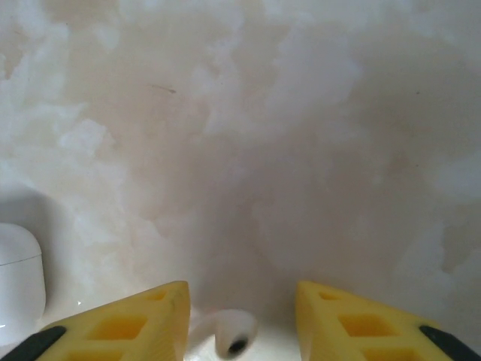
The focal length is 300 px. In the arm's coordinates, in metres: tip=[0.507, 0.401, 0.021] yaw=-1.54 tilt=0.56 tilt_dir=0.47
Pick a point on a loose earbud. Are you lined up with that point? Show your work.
Loose earbud: pixel (229, 335)
Spot straight below the gripper: (246, 291)
Gap right in the image ≈ -0.006 m
Gap up in the image ≈ -0.015 m
Image right, in the arm's axes = (cos(yaw), sin(yaw)) = (cos(-1.54), sin(-1.54)) = (0.031, -1.000)
Image up, in the arm's axes = (-sin(yaw), cos(yaw)) = (1.000, 0.031)
Move = gap right × image right + gap up × image up = -0.006 × (0.031, -1.000) + (-0.015) × (1.000, 0.031) = (-0.015, 0.006) m
Target = tip + move = (0.507, 0.401) + (-0.015, 0.006) = (0.492, 0.407) m
Distance to move = √((-0.015)² + 0.006²) = 0.016 m
Lined up (within 0.02 m)? 0.016 < 0.02, so yes
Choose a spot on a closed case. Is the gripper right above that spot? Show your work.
Closed case: pixel (19, 274)
Spot straight below the gripper: (246, 291)
Gap right in the image ≈ -0.078 m
Gap up in the image ≈ 0.004 m
Image right, in the arm's axes = (cos(yaw), sin(yaw)) = (cos(-1.54), sin(-1.54)) = (0.031, -1.000)
Image up, in the arm's axes = (-sin(yaw), cos(yaw)) = (1.000, 0.031)
Move = gap right × image right + gap up × image up = -0.078 × (0.031, -1.000) + 0.004 × (1.000, 0.031) = (0.002, 0.078) m
Target = tip + move = (0.507, 0.401) + (0.002, 0.078) = (0.509, 0.479) m
Distance to move = √(0.002² + 0.078²) = 0.078 m
Lined up (within 0.02 m)? 0.078 ≥ 0.02, so no
